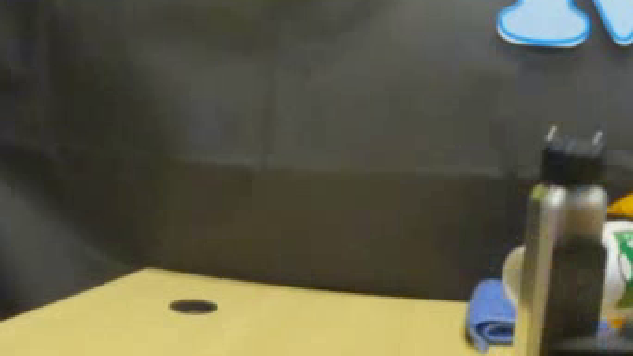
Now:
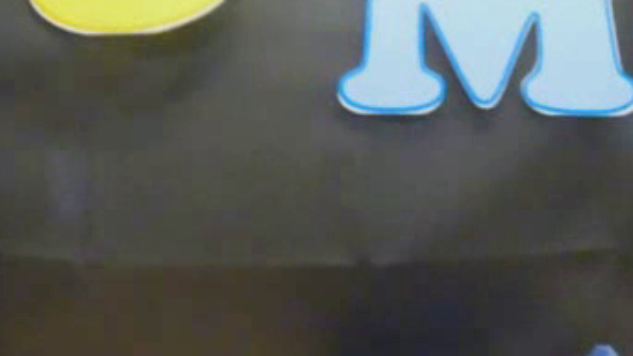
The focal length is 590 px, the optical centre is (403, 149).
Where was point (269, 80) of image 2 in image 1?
[434, 14]
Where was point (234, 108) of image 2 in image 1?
[407, 37]
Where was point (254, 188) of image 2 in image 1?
[424, 106]
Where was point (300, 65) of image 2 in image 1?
[462, 2]
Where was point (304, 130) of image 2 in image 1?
[465, 58]
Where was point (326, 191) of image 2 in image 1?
[487, 111]
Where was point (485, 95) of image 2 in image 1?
[624, 34]
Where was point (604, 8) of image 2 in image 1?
out of view
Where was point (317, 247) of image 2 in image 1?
[476, 160]
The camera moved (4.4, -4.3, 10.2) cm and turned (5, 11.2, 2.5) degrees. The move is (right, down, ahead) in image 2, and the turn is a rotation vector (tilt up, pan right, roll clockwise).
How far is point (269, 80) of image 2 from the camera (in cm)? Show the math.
Match in image 1: (434, 14)
Lens distortion: too large to triangulate
Depth by eye ≈ 65.2 cm
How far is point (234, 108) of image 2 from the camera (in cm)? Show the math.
Match in image 1: (407, 37)
Lens distortion: too large to triangulate
Depth by eye ≈ 64.2 cm
